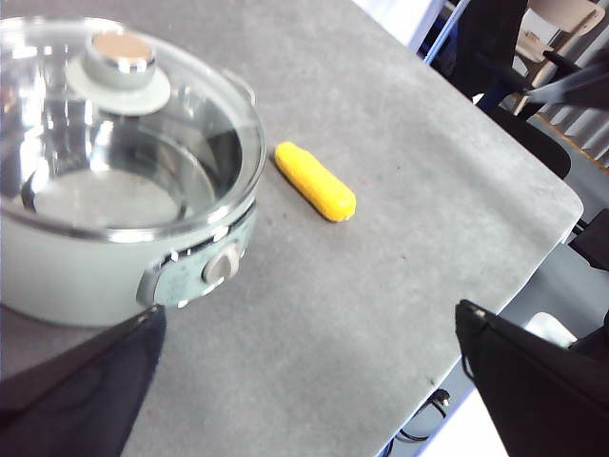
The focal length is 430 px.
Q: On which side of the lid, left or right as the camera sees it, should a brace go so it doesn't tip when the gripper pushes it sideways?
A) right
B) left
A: B)
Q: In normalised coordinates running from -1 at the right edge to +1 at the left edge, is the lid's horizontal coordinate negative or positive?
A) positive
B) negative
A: A)
